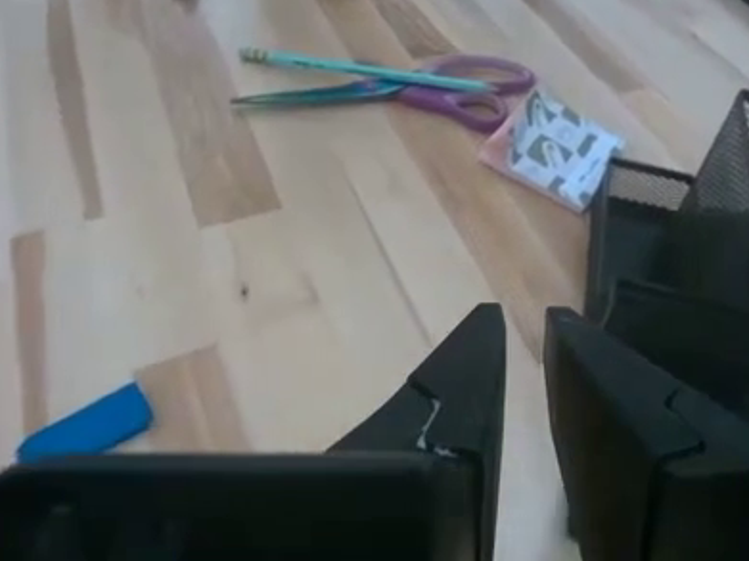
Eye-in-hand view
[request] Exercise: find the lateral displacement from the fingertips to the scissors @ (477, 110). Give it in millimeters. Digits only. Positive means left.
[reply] 3
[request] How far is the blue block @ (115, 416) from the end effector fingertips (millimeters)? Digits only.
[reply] 229
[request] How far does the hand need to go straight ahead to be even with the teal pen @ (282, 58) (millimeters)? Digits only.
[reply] 363
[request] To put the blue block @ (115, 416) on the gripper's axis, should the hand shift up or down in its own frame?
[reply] down
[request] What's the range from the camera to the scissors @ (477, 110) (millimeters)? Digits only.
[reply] 441
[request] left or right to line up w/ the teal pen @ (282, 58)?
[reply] left
